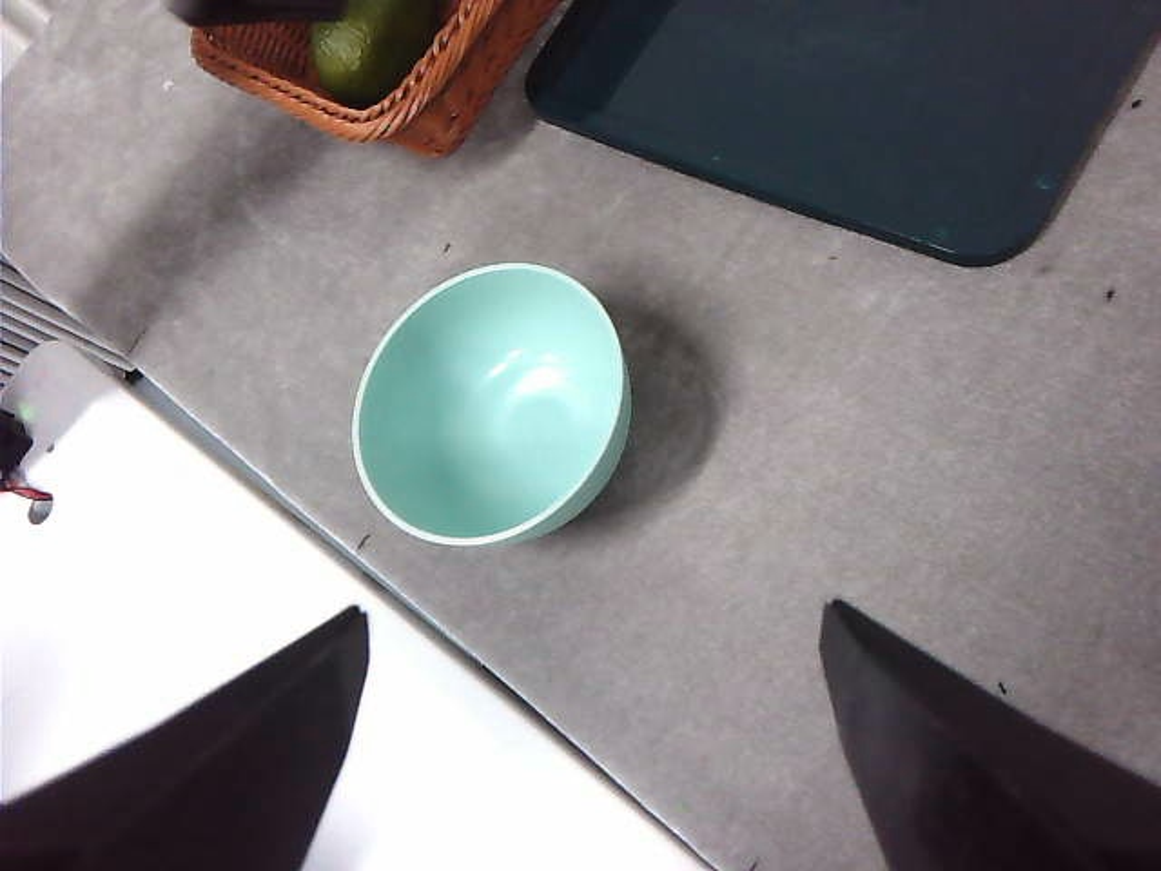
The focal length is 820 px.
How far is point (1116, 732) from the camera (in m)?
0.261
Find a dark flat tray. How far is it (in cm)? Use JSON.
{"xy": [853, 93], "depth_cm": 36.7}
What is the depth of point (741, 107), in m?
0.388
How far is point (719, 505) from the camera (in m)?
0.333
